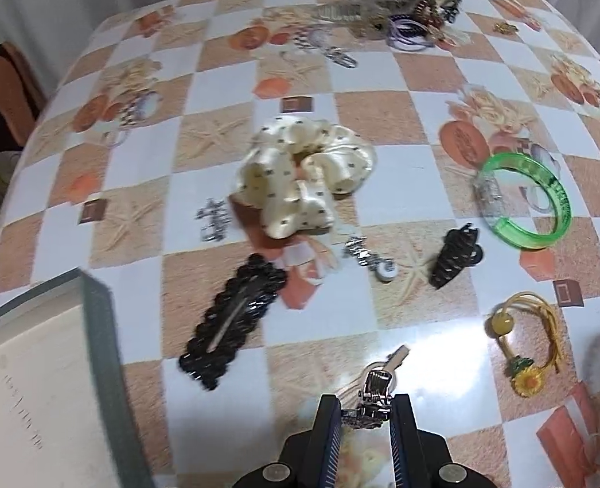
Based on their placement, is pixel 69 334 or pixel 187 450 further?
pixel 69 334

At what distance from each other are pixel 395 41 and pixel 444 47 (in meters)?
0.054

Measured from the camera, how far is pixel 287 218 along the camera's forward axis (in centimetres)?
20.2

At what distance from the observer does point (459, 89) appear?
0.282 meters

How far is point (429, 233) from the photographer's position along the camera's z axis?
216 millimetres

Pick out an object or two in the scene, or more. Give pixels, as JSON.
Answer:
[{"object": "silver hair clip", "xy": [378, 385]}]

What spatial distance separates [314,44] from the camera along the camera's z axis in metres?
0.321

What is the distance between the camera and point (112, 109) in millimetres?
300

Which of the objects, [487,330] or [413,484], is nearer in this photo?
[413,484]

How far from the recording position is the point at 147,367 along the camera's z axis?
19.0cm

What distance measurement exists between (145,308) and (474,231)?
20.2 centimetres

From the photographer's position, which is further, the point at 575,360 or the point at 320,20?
the point at 320,20

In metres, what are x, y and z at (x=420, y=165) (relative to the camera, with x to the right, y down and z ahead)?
(0.083, -0.059, 0.241)

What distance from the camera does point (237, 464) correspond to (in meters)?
0.163

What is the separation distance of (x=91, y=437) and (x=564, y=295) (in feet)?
1.058

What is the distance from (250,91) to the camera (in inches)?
11.38

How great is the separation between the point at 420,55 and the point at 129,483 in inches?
16.08

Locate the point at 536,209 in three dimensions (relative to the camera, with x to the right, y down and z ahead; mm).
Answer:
(172, -34, 221)
